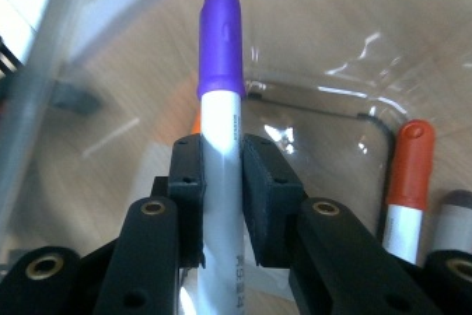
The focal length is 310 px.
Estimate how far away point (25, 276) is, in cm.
5.7
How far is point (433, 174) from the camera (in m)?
0.167
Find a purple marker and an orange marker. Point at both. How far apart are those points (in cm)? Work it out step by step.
Purple marker: at (220, 84), depth ≈ 10.9 cm
Orange marker: at (409, 182), depth ≈ 15.2 cm
Gap across the image ≈ 10.7 cm
Depth gap = 15.2 - 10.9 = 4.3 cm
Distance = sqrt(gap across the image^2 + depth gap^2) = sqrt(10.7^2 + 4.3^2) = 11.5 cm
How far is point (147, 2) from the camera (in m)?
0.219
